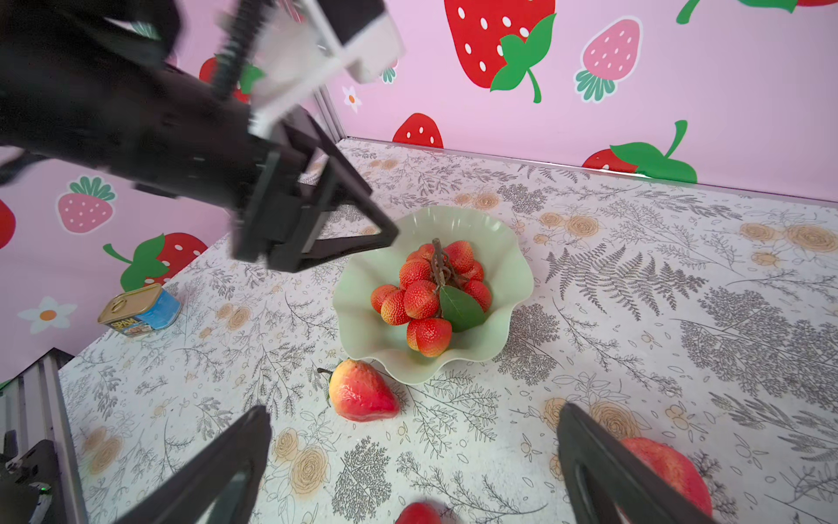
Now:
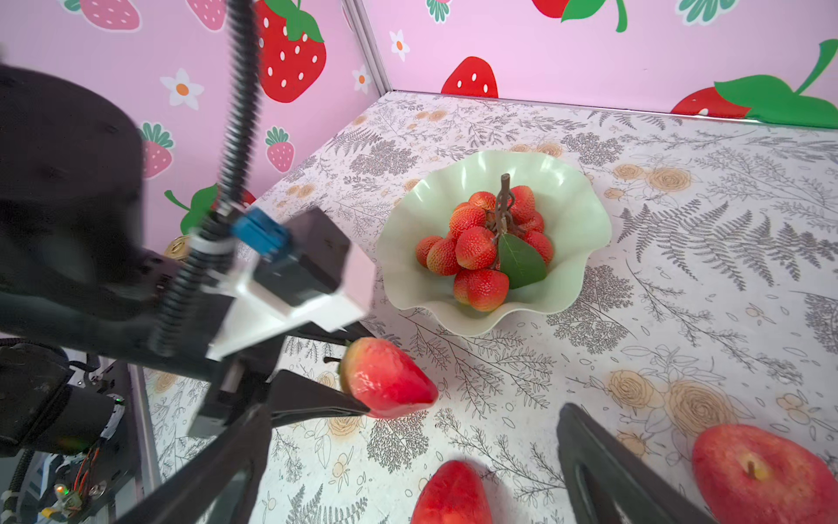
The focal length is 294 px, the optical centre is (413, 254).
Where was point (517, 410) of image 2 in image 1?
[470, 445]
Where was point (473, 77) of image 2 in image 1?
[420, 130]
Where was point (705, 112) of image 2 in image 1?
[606, 167]
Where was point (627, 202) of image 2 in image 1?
[551, 246]
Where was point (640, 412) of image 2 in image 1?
hidden
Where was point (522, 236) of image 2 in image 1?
[463, 284]
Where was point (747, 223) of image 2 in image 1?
[639, 263]
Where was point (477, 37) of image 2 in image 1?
[422, 97]
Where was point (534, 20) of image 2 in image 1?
[469, 88]
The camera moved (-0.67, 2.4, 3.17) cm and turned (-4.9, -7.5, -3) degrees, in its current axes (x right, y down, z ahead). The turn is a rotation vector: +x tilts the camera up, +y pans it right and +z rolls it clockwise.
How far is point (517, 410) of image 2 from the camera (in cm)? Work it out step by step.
In image 1: (470, 445)
Lens distortion: small, but non-square pixels can throw off triangulation
Estimated depth ≈ 24.7 cm
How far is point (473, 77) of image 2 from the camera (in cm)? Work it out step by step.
In image 1: (420, 130)
Lens distortion: small, but non-square pixels can throw off triangulation
Estimated depth ≈ 61.1 cm
